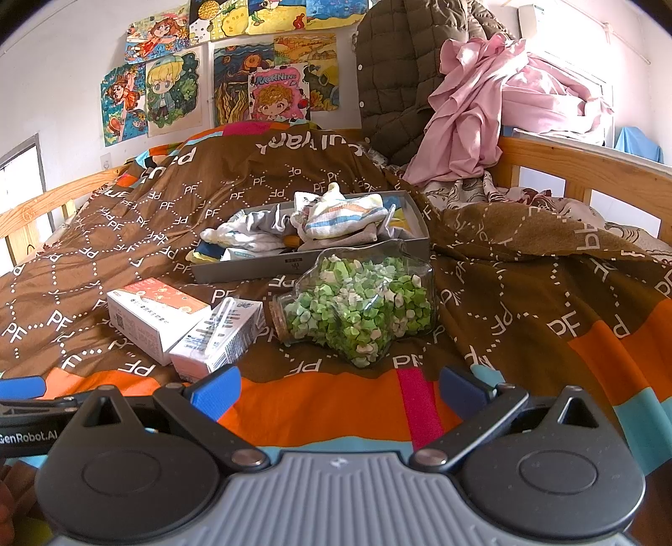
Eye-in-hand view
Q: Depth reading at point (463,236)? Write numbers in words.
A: four hundred twenty-eight millimetres
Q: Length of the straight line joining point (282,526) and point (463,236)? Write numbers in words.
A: four hundred fifty millimetres
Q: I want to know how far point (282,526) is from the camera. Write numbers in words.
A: thirty-six millimetres
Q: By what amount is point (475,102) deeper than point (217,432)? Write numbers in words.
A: four hundred forty-six millimetres
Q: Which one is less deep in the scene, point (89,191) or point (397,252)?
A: point (397,252)
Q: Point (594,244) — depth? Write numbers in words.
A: two hundred twenty millimetres
